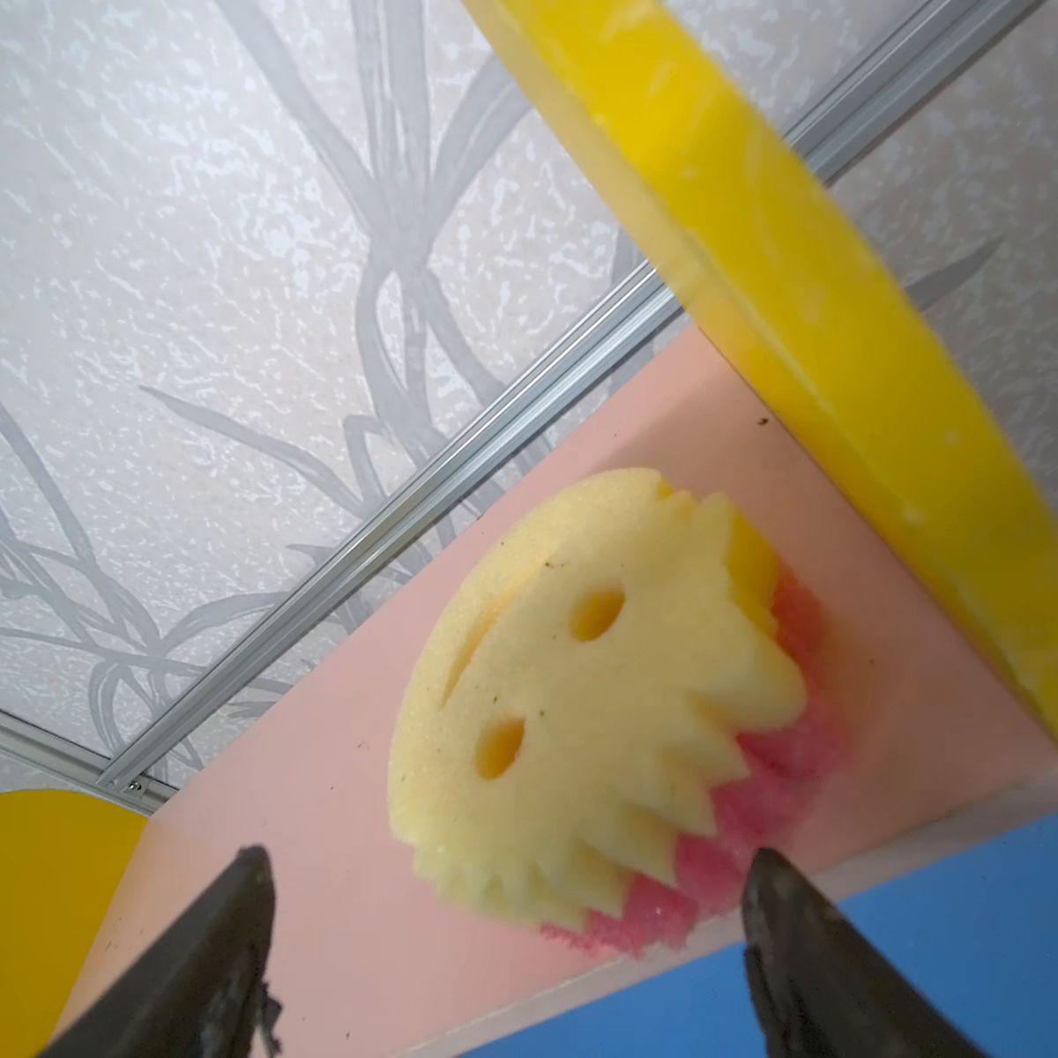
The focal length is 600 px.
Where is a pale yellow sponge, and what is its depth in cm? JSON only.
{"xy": [601, 663], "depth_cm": 12.1}
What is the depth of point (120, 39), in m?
0.335
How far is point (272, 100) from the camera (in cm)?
34.8
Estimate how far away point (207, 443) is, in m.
0.500
